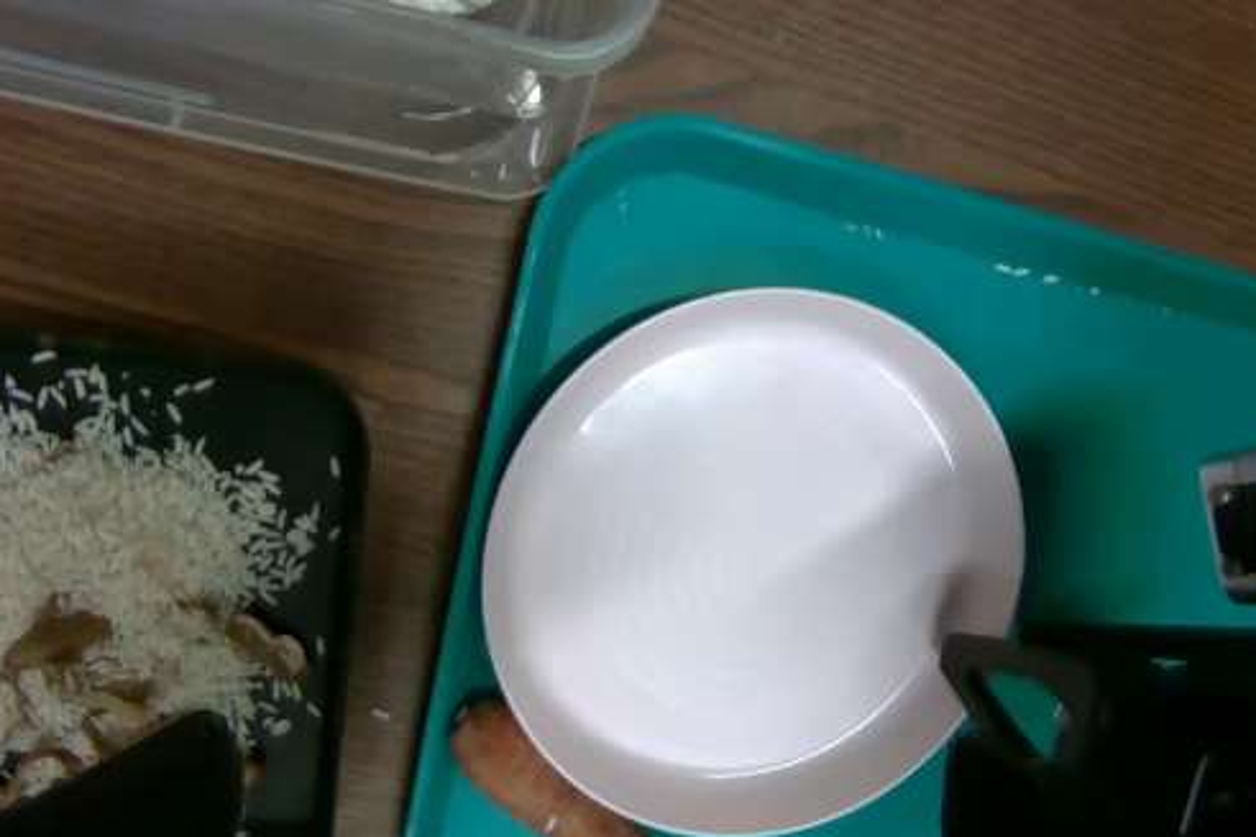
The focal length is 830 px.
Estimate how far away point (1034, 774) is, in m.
0.079
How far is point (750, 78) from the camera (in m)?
0.271
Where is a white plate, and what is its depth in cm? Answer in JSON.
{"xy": [750, 538], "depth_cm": 28.9}
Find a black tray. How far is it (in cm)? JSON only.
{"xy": [272, 413], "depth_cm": 25.7}
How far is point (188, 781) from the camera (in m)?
0.084
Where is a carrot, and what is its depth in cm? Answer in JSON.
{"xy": [505, 766], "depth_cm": 26.6}
